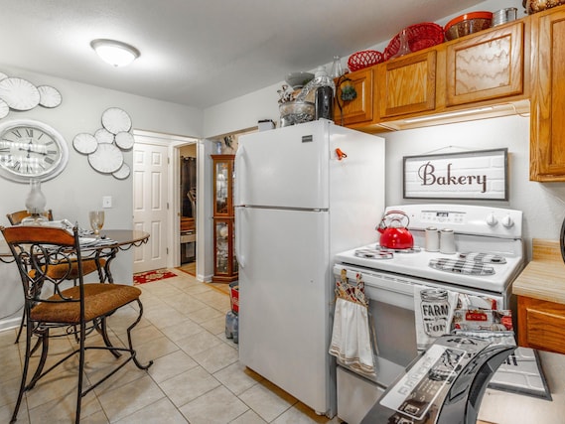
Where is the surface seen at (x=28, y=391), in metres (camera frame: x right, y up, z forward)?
(-1.56, -1.11, 1.94)

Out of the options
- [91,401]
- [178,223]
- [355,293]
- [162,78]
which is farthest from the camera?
[178,223]

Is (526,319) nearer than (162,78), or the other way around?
(526,319)

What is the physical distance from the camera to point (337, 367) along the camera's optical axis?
172 centimetres

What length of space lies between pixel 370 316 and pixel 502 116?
134 cm

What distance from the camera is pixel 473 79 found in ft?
5.07

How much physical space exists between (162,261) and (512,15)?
4.92 meters

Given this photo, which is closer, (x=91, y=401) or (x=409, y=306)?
(x=409, y=306)

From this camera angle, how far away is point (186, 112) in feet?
13.1

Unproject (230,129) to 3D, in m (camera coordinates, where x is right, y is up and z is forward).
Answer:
(-0.61, 0.97, 3.70)

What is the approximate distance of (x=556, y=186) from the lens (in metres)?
1.62

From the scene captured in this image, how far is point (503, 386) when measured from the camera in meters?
0.58

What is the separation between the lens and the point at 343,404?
1690 mm

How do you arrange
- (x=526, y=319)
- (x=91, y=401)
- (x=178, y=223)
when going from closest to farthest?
(x=526, y=319)
(x=91, y=401)
(x=178, y=223)

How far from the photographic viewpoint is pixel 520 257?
5.35ft

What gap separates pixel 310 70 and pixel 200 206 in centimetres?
240

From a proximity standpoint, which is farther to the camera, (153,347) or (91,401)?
(153,347)

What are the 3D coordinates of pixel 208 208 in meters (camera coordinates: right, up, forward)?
(-1.01, 0.05, 4.26)

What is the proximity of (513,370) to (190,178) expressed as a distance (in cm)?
514

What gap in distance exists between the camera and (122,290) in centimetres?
204

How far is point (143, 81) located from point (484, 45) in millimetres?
2869

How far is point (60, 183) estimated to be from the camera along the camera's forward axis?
3.07 m

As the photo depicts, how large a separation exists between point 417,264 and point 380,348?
46 cm
